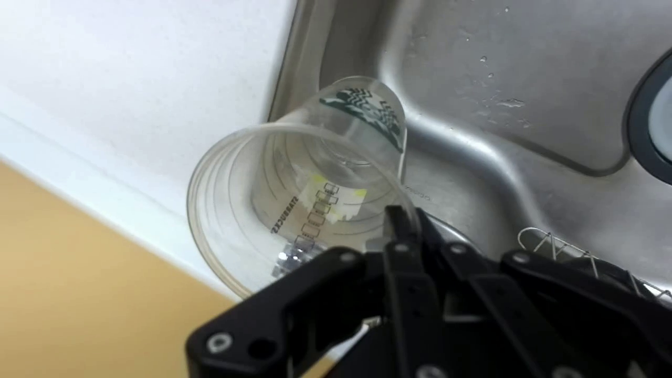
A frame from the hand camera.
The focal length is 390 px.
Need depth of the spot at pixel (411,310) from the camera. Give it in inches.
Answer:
3.5 inches
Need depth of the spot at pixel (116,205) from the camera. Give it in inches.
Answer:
19.0 inches
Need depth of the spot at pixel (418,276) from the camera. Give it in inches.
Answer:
4.1 inches
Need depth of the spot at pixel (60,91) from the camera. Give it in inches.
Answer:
17.7 inches
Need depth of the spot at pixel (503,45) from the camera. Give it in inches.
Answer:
17.2 inches
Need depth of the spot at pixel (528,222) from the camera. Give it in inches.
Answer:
20.0 inches
